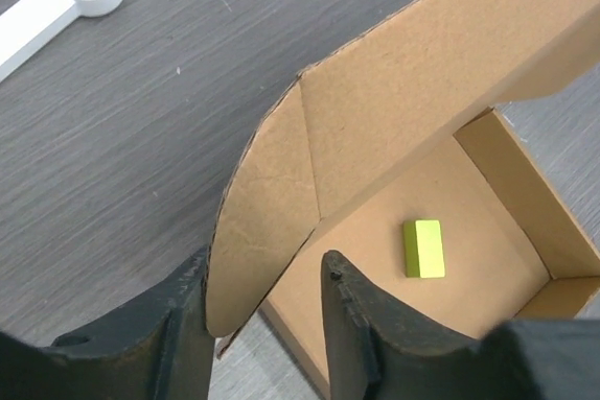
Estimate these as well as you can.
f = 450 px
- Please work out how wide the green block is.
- 33 millimeters.
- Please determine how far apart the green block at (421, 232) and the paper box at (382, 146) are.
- 279 millimeters.
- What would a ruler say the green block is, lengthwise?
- 50 millimeters.
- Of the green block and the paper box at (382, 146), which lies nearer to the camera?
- The paper box.
